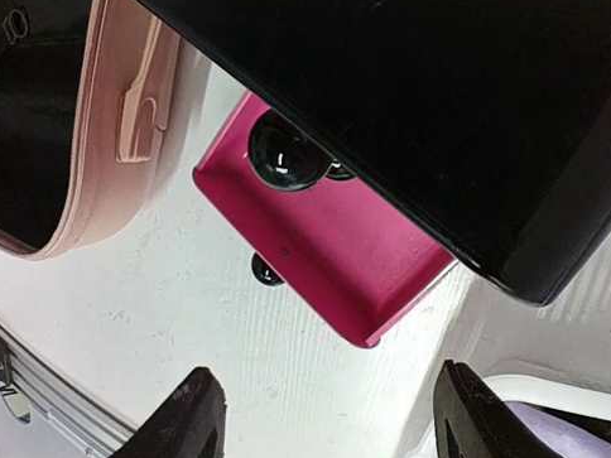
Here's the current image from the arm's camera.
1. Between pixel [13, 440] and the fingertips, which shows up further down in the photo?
pixel [13, 440]
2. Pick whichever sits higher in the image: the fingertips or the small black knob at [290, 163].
the small black knob at [290, 163]
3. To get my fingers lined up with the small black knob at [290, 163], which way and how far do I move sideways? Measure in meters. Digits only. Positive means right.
-0.012
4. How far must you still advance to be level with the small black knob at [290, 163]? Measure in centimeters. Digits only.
6.5
